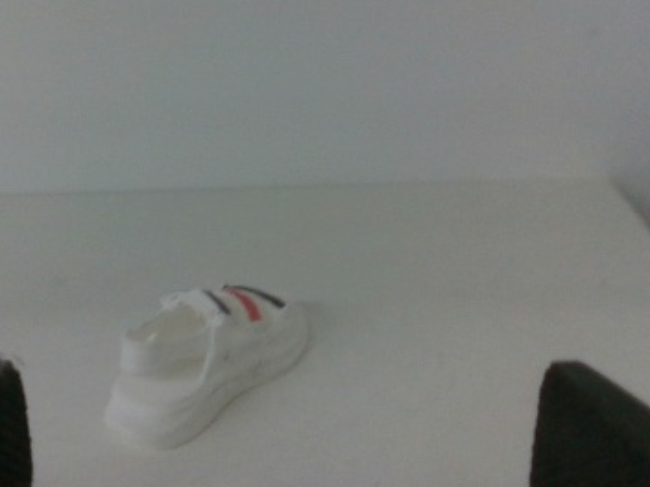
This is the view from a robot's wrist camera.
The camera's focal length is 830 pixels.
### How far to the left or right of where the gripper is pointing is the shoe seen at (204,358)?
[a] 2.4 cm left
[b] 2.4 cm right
[a]

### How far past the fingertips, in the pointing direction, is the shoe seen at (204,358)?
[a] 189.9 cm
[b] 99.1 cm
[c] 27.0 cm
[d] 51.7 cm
[c]

